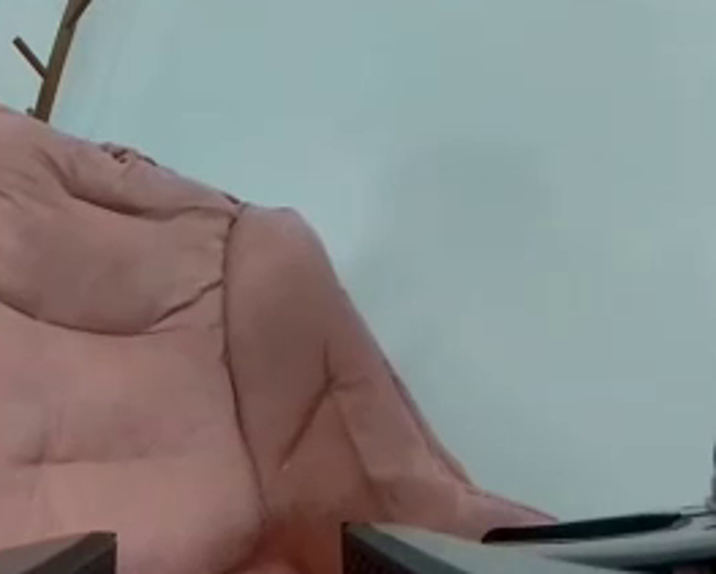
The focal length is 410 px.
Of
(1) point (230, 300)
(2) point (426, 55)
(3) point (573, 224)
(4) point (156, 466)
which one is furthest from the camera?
(2) point (426, 55)

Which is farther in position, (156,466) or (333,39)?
(333,39)

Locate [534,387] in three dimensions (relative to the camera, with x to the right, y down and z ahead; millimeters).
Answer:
(247, 133, 568)

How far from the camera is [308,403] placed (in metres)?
0.47

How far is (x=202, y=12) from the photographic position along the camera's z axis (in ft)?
2.50

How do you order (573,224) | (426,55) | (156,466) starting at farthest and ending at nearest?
(426,55)
(573,224)
(156,466)

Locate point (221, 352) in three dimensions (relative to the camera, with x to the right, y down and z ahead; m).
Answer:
(-0.166, 0.082, 0.484)

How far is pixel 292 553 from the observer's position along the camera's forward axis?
0.38m

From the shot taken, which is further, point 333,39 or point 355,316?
point 333,39

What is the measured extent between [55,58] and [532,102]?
82.6cm

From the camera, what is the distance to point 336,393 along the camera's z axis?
47.3 centimetres

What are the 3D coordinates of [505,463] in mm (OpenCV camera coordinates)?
(214, 239, 560)

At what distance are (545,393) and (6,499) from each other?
0.63m

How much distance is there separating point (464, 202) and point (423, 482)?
1.313 feet

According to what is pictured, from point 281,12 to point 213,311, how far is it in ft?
2.01

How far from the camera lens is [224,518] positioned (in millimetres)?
363

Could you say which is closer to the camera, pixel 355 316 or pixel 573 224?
pixel 355 316

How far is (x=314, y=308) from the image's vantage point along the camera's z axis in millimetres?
517

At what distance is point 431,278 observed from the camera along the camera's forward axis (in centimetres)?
61.5

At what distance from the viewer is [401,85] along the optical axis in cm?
65.8

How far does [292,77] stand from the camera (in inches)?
27.48

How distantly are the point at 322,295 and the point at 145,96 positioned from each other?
0.63m

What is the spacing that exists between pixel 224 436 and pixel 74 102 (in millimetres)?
925
